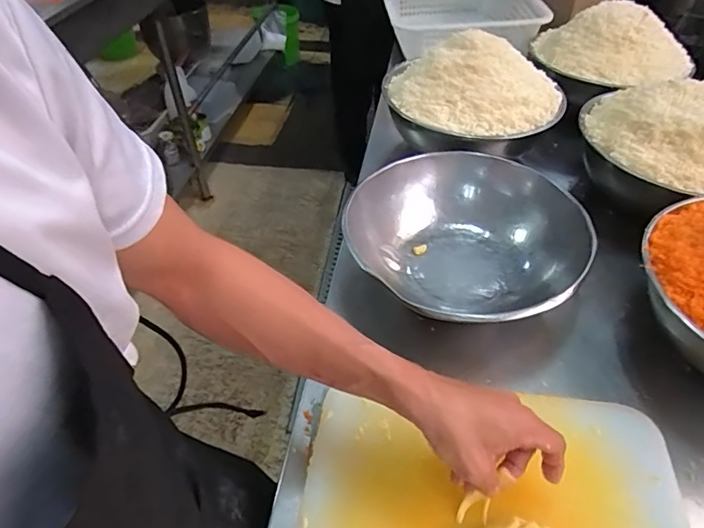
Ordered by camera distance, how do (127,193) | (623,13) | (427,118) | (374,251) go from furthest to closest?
1. (623,13)
2. (427,118)
3. (374,251)
4. (127,193)

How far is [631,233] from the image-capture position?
0.724 m

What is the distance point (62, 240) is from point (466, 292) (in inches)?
20.57

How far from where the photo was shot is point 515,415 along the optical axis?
1.233 feet

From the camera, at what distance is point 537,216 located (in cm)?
66.3

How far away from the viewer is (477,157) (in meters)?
0.735

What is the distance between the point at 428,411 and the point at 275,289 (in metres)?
0.160

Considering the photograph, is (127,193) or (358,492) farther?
(358,492)

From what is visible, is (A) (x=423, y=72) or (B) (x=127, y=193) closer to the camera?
(B) (x=127, y=193)

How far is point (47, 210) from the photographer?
0.702 ft

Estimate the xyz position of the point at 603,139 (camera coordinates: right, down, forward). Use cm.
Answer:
(37.9, -18.8, 70.9)

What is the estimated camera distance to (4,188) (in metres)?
0.198

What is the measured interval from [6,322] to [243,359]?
1.469 meters

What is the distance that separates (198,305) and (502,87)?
59.7 centimetres

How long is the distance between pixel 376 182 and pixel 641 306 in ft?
1.306

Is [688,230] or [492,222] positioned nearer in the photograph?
[688,230]

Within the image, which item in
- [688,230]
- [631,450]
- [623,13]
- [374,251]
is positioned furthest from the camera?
[623,13]

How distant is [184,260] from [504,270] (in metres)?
0.451

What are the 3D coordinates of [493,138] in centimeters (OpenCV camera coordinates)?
(22.4, -19.7, 74.9)

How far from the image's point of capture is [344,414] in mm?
501

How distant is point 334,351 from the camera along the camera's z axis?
386mm

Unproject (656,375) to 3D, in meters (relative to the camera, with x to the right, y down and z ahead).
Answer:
(0.364, 0.133, 0.558)

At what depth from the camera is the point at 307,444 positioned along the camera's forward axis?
0.514 metres
